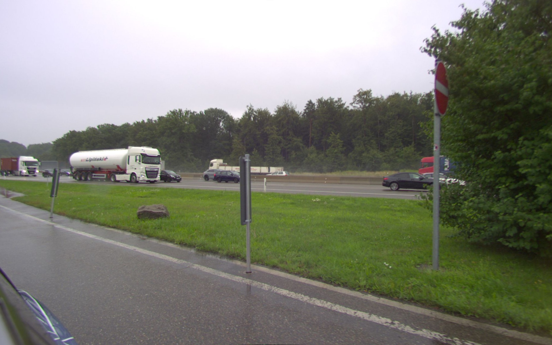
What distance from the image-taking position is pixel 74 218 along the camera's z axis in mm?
9955

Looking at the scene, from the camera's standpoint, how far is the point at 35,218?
10138 mm

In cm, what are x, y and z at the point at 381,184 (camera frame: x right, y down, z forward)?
(868, 97, 2268)

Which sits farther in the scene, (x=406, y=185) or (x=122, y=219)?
(x=406, y=185)

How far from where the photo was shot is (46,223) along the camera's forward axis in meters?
8.97

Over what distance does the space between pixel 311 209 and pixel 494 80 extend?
30.1ft

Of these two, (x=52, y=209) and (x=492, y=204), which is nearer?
(x=492, y=204)

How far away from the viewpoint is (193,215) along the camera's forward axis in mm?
9819

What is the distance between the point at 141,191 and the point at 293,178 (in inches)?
816

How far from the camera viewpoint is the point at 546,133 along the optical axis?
4.00 metres

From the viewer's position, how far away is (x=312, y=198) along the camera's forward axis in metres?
15.8

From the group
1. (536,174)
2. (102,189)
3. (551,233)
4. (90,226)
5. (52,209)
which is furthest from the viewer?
(102,189)

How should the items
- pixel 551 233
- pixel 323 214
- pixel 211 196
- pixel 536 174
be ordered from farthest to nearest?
1. pixel 211 196
2. pixel 323 214
3. pixel 536 174
4. pixel 551 233

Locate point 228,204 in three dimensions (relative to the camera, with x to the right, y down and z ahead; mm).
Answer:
(-2231, 1665, 14778)

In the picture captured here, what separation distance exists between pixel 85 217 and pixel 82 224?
0.65m

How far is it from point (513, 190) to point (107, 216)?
10.5 m

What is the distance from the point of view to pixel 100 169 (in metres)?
34.5

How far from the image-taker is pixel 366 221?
8722mm

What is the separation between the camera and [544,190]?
435 centimetres

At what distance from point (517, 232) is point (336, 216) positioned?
5970 millimetres

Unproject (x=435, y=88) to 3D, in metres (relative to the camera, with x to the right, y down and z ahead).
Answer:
(2.56, -1.26, 4.47)

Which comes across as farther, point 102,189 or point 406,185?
point 102,189

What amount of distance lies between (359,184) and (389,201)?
20.5 m
